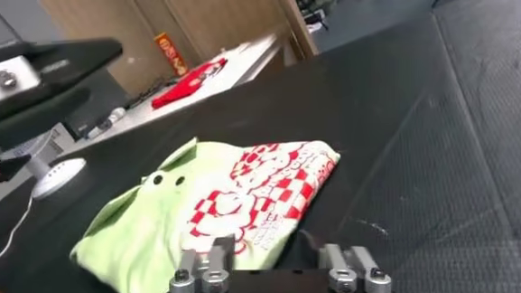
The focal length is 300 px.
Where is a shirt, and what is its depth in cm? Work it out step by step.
Position in the image: (154, 226)
Opposite edges: (116, 291), (311, 141)
Span in pixels = √((311 − 116)² + (291 − 141)²) = 246 px
Real span ≈ 23.8 cm
Depth = focal length × real span ÷ span in pixels = 300 × 23.8 ÷ 246 = 29.0 cm
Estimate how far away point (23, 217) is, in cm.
82.7
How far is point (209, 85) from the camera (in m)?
0.943
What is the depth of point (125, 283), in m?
0.263
